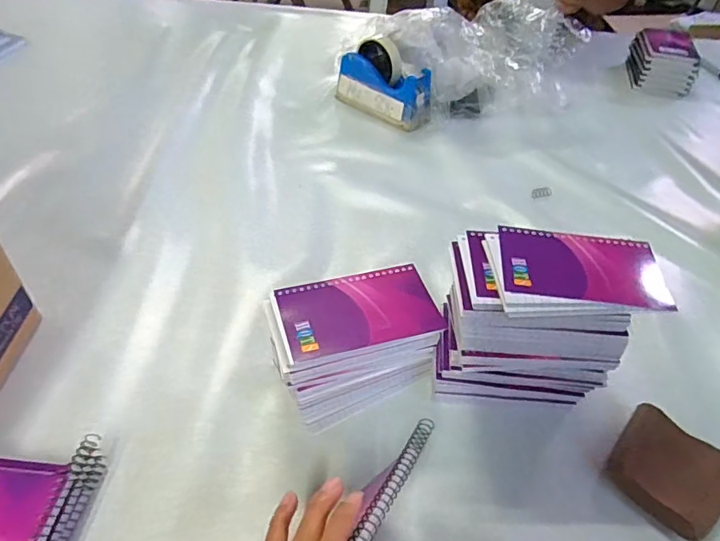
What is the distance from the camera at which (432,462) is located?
43.0cm

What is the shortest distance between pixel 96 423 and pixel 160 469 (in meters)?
0.081

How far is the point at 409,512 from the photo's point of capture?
400 mm

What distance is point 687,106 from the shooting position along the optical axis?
3.115ft

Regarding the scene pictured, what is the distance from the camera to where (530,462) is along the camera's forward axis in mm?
434

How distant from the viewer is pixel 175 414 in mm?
436

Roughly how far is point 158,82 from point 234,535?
86.5 cm

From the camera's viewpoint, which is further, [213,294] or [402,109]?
[402,109]

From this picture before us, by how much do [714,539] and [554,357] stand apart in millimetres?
185

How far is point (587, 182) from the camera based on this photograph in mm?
745

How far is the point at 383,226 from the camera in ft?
2.107

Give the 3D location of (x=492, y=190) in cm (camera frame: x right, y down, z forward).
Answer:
(18.8, -11.4, 71.5)

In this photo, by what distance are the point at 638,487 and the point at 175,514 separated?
36.6 centimetres

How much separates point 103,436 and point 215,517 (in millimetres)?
120

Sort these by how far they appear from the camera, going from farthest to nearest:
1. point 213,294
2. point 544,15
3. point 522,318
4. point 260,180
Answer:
1. point 544,15
2. point 260,180
3. point 213,294
4. point 522,318

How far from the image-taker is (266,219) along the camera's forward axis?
63.5cm

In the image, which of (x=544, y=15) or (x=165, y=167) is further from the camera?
(x=544, y=15)

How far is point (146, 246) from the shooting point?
590mm

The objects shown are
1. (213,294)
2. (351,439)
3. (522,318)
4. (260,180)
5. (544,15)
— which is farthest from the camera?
(544,15)

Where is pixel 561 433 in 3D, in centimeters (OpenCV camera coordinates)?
(18.2, 14.7, 45.5)

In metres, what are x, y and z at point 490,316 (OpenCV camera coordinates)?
(0.101, 0.035, 0.386)

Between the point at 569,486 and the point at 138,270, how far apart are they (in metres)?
0.484

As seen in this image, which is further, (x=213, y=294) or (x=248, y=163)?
(x=248, y=163)
